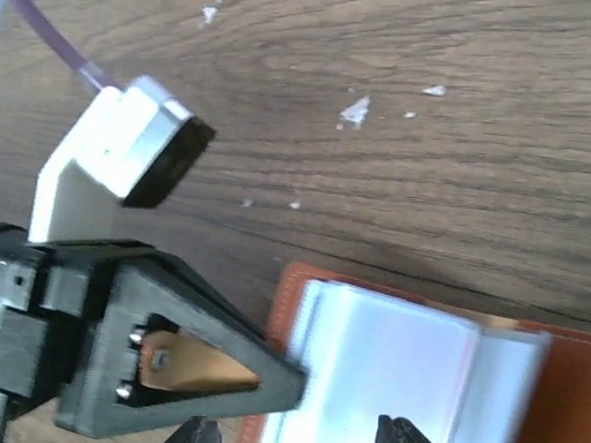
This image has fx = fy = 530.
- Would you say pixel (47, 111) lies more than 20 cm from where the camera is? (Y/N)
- Y.
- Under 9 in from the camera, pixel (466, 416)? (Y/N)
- Y.
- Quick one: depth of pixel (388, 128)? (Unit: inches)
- 10.6 in.
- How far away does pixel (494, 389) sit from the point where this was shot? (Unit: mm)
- 164 mm.
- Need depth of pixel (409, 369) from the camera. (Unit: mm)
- 178 mm.
